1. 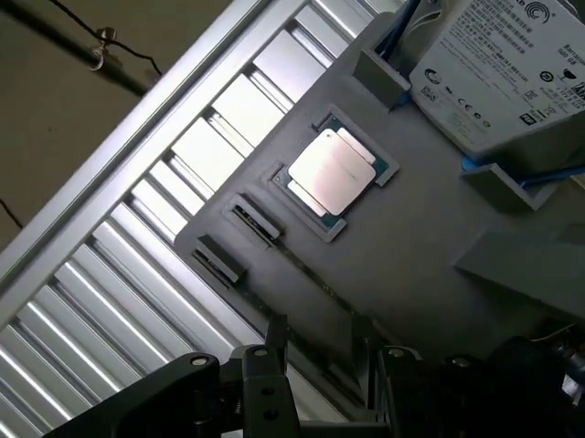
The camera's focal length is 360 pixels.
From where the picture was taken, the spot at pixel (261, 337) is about 24.4 centimeters away.
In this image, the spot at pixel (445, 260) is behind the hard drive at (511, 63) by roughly 9.2 centimeters.
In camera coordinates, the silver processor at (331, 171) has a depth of 21.5 centimeters.
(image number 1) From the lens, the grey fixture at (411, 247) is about 22.9 centimeters away.
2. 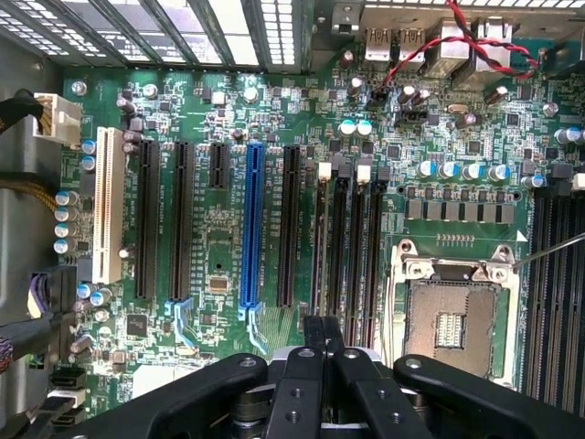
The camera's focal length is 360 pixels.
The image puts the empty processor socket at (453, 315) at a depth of 20.6 centimeters.
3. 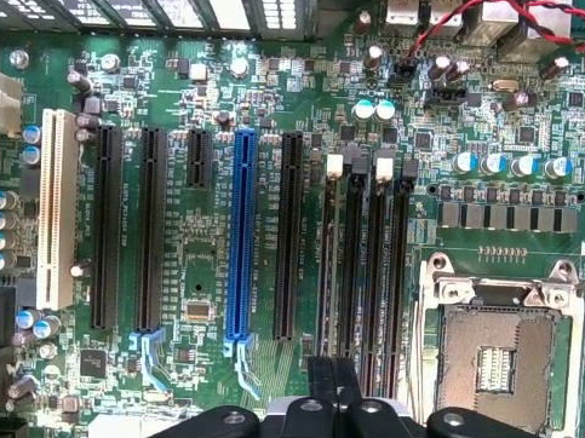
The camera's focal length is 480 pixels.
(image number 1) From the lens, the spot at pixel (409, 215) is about 22.8 centimeters away.
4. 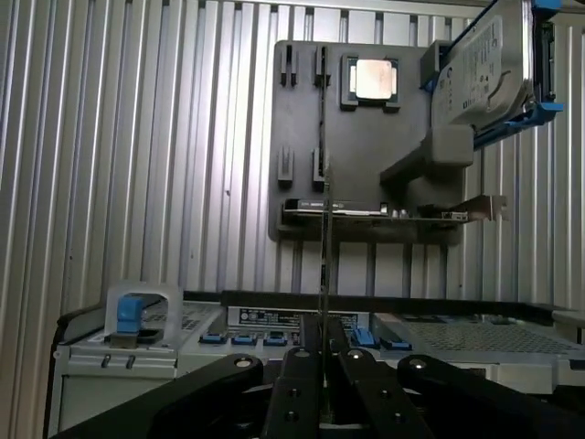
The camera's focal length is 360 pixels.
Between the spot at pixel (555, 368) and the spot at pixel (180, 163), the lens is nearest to the spot at pixel (555, 368).
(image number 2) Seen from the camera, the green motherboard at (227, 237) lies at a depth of 21.0 centimeters.
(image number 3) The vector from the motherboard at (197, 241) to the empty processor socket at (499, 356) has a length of 14.6 centimeters.
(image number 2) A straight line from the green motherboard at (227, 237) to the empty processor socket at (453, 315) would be 13.8 centimeters long.
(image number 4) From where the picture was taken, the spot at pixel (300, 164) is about 38.0 centimeters away.
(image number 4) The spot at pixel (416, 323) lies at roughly 32.1 centimeters from the camera.
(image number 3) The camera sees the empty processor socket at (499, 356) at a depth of 21.0 centimeters.
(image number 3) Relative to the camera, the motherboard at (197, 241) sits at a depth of 21.6 centimeters.
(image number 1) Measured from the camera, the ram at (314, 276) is 23.2 centimeters away.
